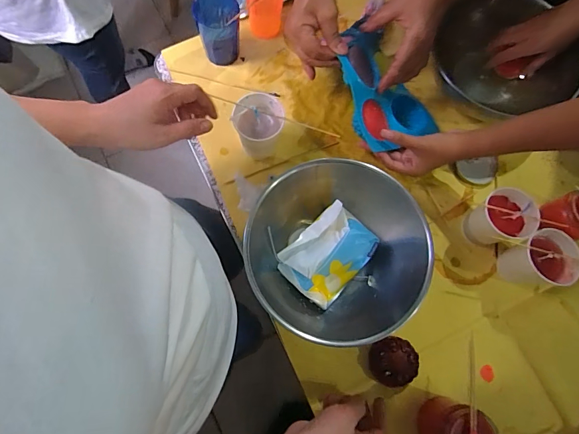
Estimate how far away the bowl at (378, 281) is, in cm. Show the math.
Edges: (242, 252), (433, 252)
Actual span ≈ 26.6 cm
Span in pixels = 433 − 242 = 191 px
Focal length ≈ 370 px
Depth = focal length × actual span ÷ span in pixels = 370 × 26.6 ÷ 191 = 51.5 cm
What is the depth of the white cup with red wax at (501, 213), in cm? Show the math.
Edges: (463, 221), (540, 221)
Actual span ≈ 11.4 cm
Span in pixels = 540 − 463 = 77 px
Depth = focal length × actual span ÷ span in pixels = 370 × 11.4 ÷ 77 = 54.8 cm
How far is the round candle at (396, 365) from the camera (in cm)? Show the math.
Edges: (393, 336), (393, 388)
Actual span ≈ 7.3 cm
Span in pixels = 388 − 336 = 52 px
Depth = focal length × actual span ÷ span in pixels = 370 × 7.3 ÷ 52 = 51.9 cm
